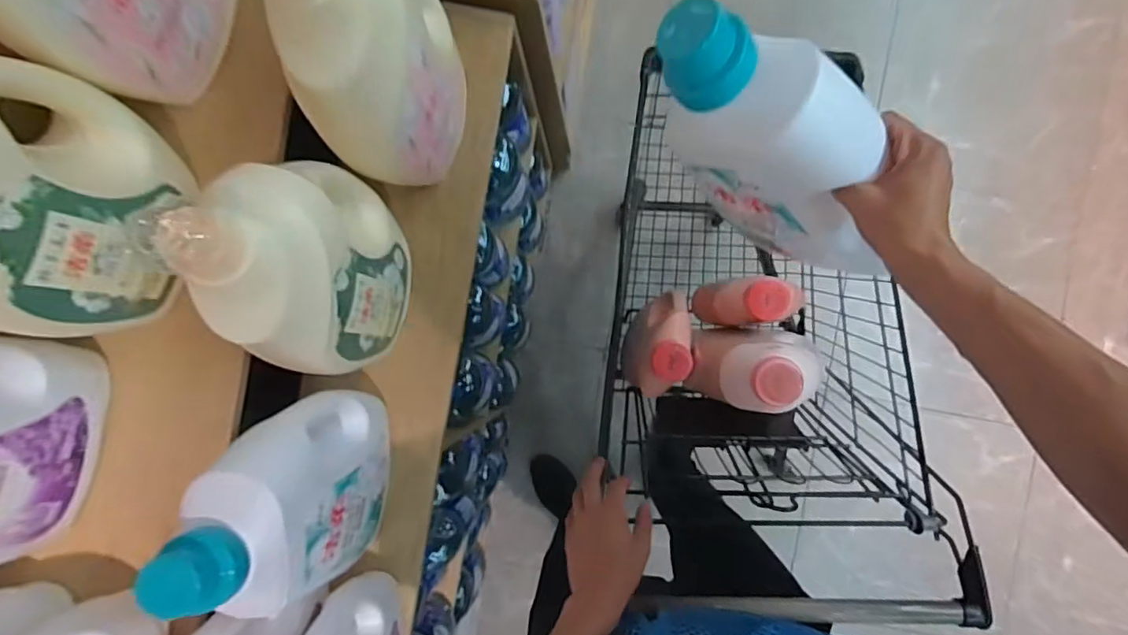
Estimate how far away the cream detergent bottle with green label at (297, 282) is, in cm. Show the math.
Opposite edges: (154, 251), (410, 252)
Physical size ≈ 26.4 cm
Size in pixels = sqrt((410 - 154)^2 + (252 - 251)^2) = 256 px
Focal length ≈ 560 px
Depth = focal length * physical size / size in pixels = 560 * 26.4 / 256 = 57.8 cm
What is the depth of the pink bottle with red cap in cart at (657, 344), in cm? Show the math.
Opposite edges: (657, 296), (657, 397)
Physical size ≈ 16.8 cm
Size in pixels = 397 - 296 = 101 px
Depth = focal length * physical size / size in pixels = 560 * 16.8 / 101 = 93.1 cm
